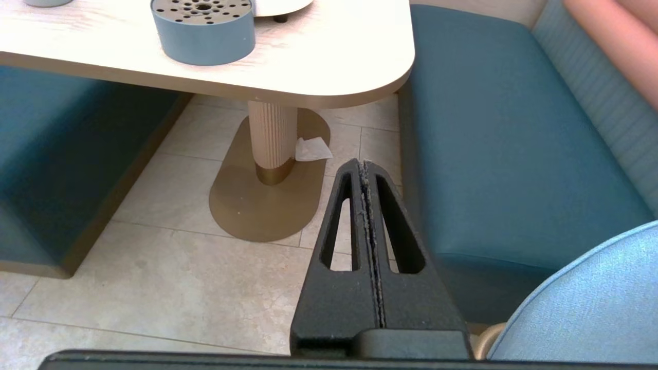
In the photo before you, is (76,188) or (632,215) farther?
(76,188)

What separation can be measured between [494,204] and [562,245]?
13.9cm

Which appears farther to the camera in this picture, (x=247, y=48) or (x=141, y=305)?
(x=141, y=305)

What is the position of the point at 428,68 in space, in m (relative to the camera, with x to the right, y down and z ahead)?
(0.312, -0.358, 1.001)

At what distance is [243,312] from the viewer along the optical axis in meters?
0.919

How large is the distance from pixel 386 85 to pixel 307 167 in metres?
0.888

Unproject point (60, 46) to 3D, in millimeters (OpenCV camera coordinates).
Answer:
(-307, -162, 381)

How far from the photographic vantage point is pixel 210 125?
4.641 feet

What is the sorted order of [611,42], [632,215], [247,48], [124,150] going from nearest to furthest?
[247,48] → [632,215] → [611,42] → [124,150]

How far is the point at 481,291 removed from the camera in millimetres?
710

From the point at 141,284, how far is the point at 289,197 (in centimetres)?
52.3

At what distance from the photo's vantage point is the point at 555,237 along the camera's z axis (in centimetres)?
61.7

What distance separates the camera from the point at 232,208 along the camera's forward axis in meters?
1.144

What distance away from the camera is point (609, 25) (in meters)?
0.824

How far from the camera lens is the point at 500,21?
1249 mm

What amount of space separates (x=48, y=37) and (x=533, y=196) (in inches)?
32.30

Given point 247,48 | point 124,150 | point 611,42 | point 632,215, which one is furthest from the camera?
point 124,150

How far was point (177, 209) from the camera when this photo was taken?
1.119 meters

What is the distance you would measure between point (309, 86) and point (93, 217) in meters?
0.889

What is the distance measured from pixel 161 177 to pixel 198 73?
95.0 centimetres

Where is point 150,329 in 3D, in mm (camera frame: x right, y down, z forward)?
(-468, 380, 878)

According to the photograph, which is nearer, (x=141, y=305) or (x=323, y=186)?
(x=141, y=305)

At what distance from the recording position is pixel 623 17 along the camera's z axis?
789mm
